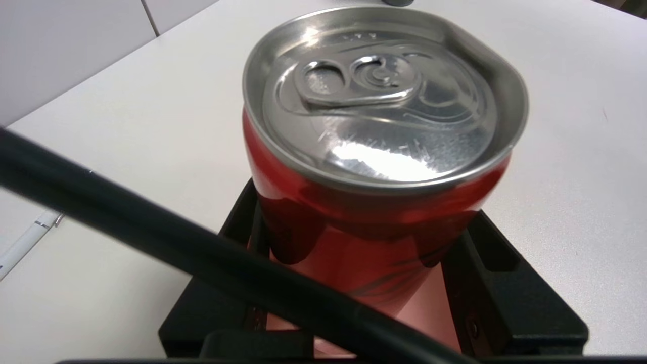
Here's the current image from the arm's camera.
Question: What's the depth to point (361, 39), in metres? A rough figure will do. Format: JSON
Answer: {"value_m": 0.11}

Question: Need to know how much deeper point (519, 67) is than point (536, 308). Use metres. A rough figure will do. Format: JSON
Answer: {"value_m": 0.26}

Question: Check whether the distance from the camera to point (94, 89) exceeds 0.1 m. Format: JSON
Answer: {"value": true}

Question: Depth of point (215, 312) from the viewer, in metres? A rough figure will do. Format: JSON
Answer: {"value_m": 0.08}

